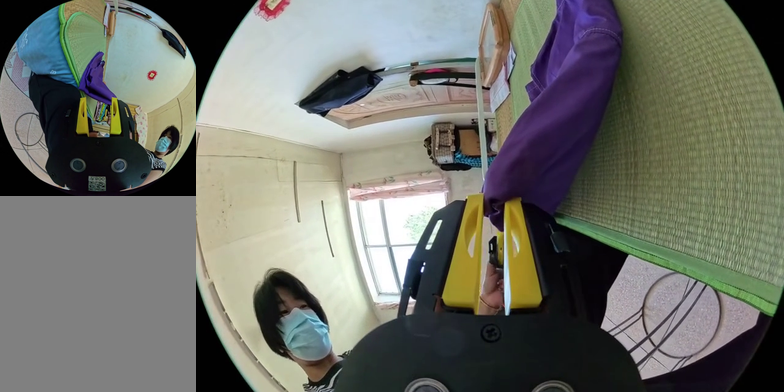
1. Figure out whether pixel (137, 109) or pixel (73, 86) is nearer the camera. Reply in plain English.
Pixel (73, 86), by the look of it.
2. How far apart, point to point, are pixel (120, 80) and pixel (73, 86)? Reply in plain English.
1.97 m or so.
3. In the actual world, pixel (122, 65) is how far from pixel (129, 84)? Reply in plain English.
Around 0.78 m.
4. Between pixel (50, 83) and pixel (137, 109), what's the distance? Reply in plain English.
About 3.62 m, straight-line.
5. Which has more distance from the camera: pixel (120, 80) or pixel (122, 65)? Reply in plain English.
Pixel (120, 80) lies farther out.
6. Camera-to-pixel (50, 83) range? Reply in plain English.
That's 0.23 m.
7. Distance of pixel (136, 118) from the lens? Reply in plain English.
Close to 2.56 m.
